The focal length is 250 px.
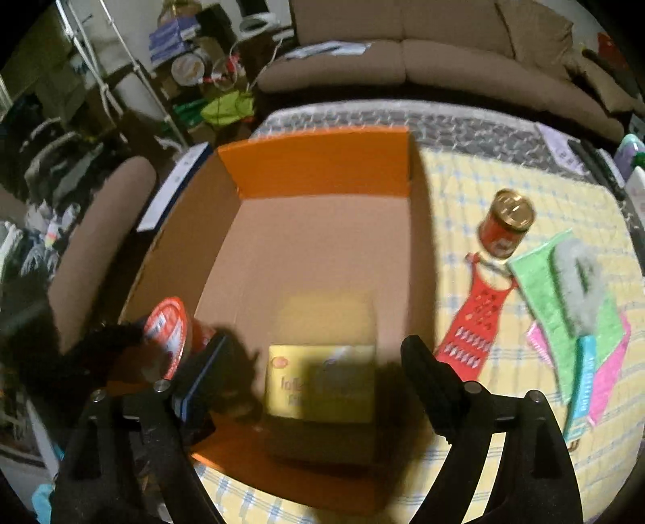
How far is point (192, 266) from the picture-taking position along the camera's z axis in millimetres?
261

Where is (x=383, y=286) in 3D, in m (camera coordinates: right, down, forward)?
(0.064, 0.018, 0.230)

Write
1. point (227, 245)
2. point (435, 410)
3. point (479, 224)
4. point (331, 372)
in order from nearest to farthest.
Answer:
point (435, 410)
point (331, 372)
point (479, 224)
point (227, 245)

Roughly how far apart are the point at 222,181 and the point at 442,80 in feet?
2.85

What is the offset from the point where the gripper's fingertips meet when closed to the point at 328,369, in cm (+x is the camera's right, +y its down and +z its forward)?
(0.7, 2.8, 1.7)

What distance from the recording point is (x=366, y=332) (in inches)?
6.03

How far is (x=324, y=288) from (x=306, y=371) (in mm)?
106

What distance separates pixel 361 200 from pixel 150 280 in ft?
0.82

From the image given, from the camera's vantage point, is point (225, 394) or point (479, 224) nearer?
point (225, 394)

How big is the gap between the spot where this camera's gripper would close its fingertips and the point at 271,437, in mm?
82

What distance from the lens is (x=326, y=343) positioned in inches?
6.15

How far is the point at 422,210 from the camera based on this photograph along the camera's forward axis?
185 mm

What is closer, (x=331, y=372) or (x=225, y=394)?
(x=331, y=372)

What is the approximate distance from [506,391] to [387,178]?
0.25 meters

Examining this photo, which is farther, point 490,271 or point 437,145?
point 437,145

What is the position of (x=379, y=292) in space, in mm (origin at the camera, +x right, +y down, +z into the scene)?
(60, 24, 228)

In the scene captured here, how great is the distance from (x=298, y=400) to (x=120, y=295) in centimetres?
75.4

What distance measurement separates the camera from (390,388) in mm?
184

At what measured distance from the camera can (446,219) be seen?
0.821ft

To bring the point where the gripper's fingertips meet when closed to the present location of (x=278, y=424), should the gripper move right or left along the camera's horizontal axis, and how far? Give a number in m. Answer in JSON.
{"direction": "left", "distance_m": 0.026}

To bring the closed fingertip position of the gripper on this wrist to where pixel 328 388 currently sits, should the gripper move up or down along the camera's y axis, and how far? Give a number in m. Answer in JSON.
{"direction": "down", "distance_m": 0.038}

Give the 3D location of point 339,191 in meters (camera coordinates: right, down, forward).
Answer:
(0.028, -0.093, 0.294)

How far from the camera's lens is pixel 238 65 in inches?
34.61

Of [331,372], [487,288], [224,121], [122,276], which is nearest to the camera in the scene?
[331,372]

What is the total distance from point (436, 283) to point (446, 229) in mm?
147

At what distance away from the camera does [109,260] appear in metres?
0.54

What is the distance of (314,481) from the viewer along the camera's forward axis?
109 millimetres
